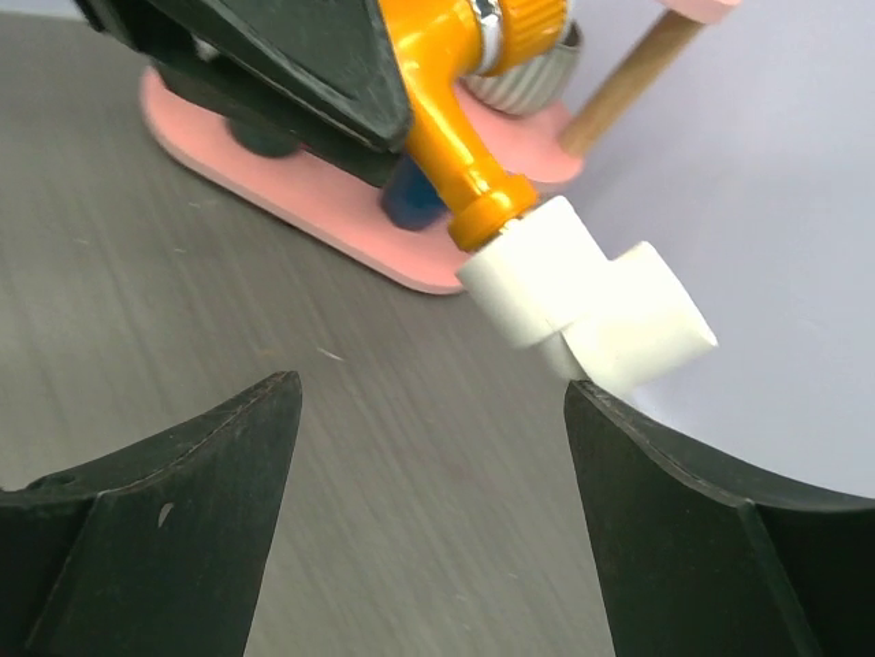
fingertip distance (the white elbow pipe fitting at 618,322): 2 in
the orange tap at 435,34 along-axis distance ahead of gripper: 3 in
